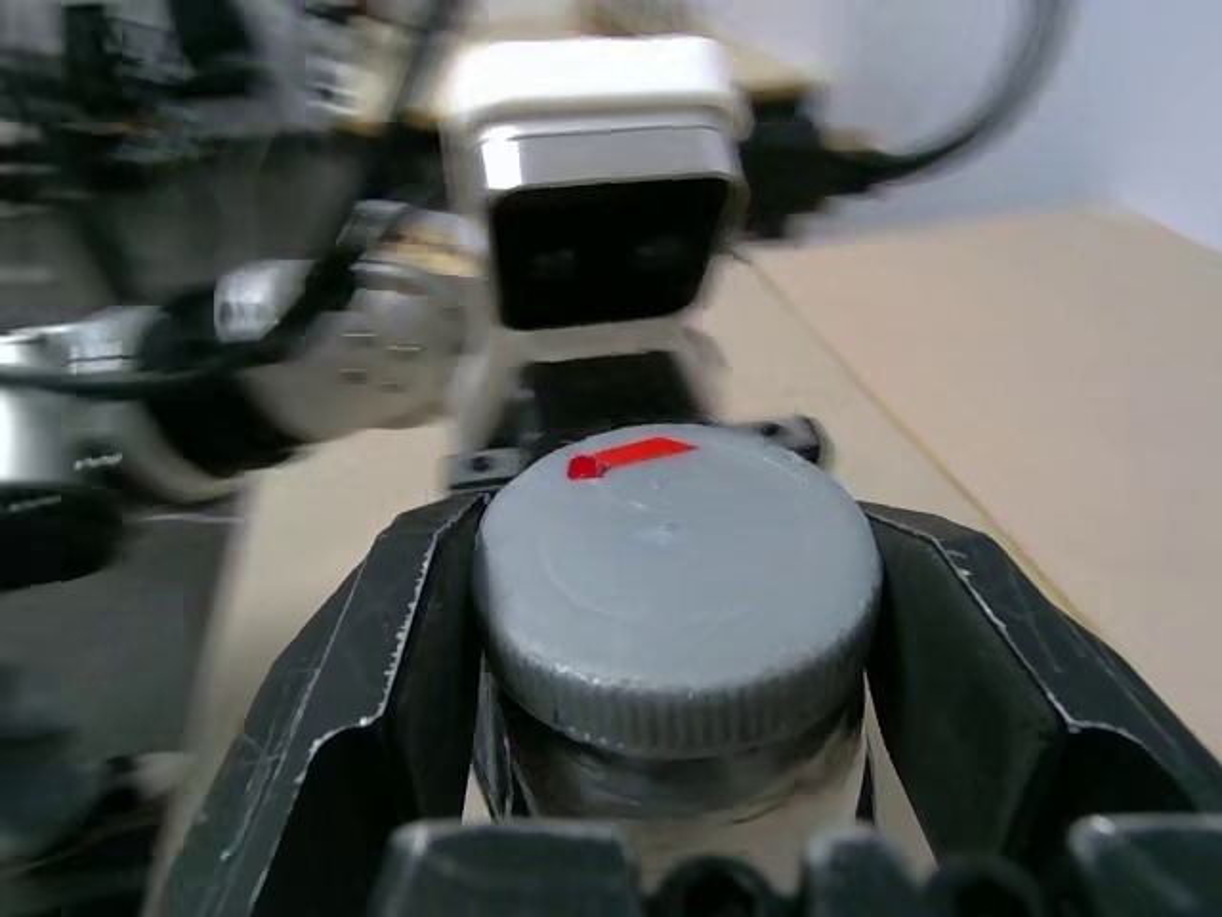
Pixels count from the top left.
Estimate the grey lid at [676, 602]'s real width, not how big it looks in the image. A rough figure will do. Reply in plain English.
About 0.04 meters.
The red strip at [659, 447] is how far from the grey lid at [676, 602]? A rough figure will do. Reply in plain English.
Somewhere around 0.03 meters.
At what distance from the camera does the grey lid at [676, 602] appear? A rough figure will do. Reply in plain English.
0.08 meters from the camera.
